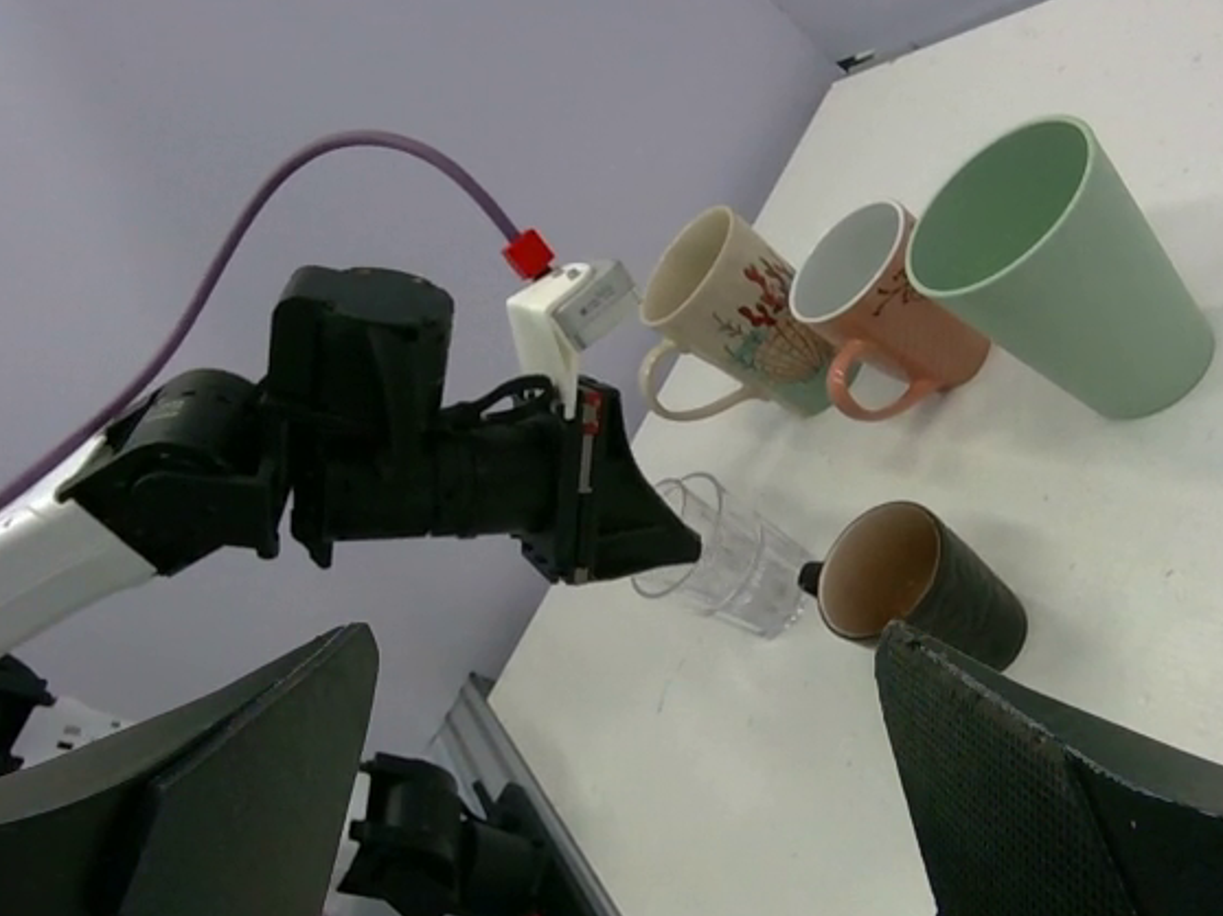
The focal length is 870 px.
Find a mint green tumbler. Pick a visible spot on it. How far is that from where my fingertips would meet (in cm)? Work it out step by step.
Where the fingertips would meet: at (620, 623), depth ≈ 14.9 cm
Mint green tumbler: at (1037, 248), depth ≈ 32.2 cm
Ahead = object depth - fingertip depth = 32.2 - 14.9 = 17.3 cm
Right of the fingertips ≈ 15.5 cm
Down from the fingertips ≈ -12.0 cm
Distance = √(ahead² + right² + down²) = √(17.3² + 15.5² + (-12.0)²) = 26.1 cm
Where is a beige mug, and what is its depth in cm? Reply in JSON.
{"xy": [722, 285], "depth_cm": 53.4}
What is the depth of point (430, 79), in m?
0.742
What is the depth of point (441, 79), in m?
0.745
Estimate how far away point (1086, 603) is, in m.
0.381
